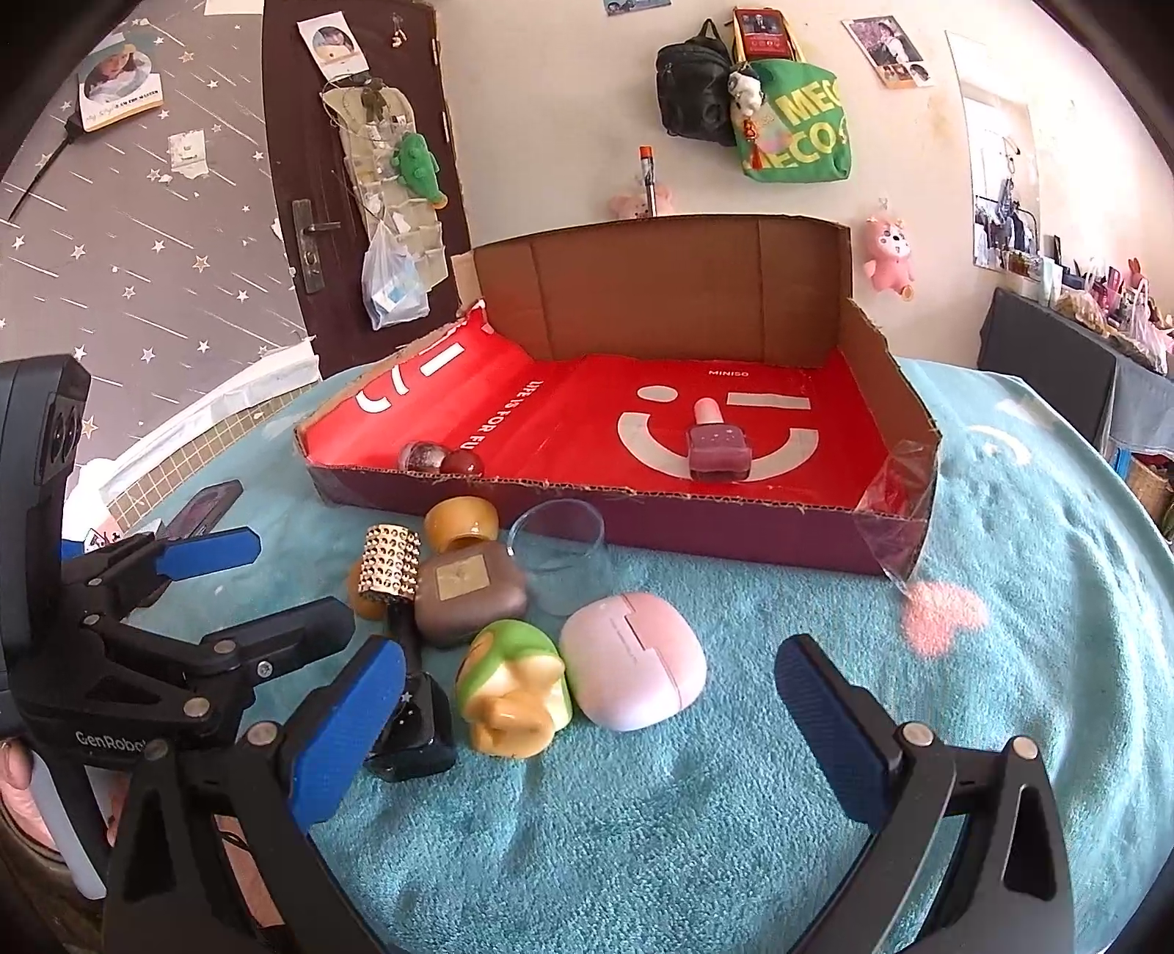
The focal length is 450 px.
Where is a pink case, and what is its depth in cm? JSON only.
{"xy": [635, 668], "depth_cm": 13.3}
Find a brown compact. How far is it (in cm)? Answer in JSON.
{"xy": [470, 588], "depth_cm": 17.9}
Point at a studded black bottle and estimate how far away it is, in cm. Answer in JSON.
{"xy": [396, 587], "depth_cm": 17.2}
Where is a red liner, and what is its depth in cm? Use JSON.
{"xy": [588, 412], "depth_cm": 32.9}
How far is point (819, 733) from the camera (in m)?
0.080
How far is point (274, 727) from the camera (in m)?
0.063
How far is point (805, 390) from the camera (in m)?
0.326
